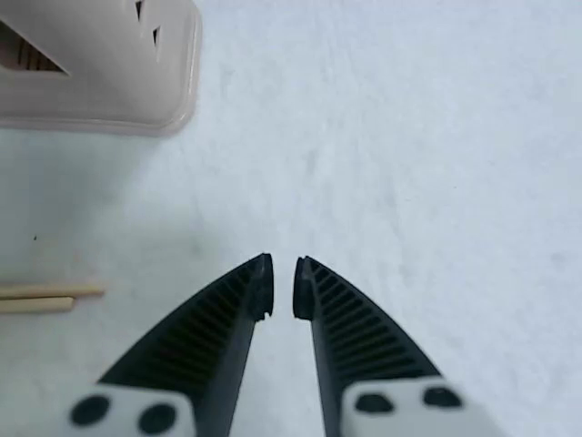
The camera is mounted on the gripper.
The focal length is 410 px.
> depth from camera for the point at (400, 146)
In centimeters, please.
19.3 cm
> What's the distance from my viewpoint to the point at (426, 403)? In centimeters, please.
7.7 cm
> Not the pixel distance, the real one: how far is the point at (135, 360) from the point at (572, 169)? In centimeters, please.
19.9 cm
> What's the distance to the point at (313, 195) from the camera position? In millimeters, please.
192 mm
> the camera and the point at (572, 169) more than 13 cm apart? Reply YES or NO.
YES
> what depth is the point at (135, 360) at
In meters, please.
0.088 m
